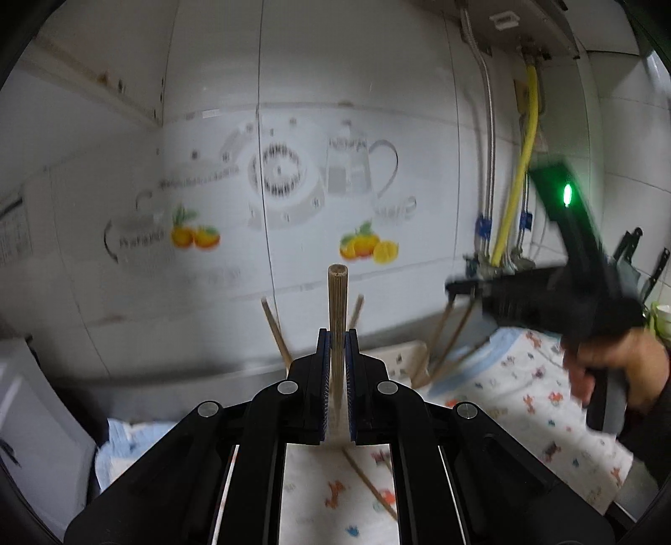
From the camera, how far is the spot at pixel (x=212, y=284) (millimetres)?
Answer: 318 mm
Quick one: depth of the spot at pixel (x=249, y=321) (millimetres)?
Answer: 355 mm
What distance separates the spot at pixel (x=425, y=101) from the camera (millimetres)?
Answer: 333 mm
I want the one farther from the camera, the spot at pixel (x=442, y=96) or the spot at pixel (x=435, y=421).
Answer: the spot at pixel (x=442, y=96)
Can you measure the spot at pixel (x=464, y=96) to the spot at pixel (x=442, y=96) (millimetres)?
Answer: 61 mm
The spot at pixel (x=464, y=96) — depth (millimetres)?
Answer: 351 mm
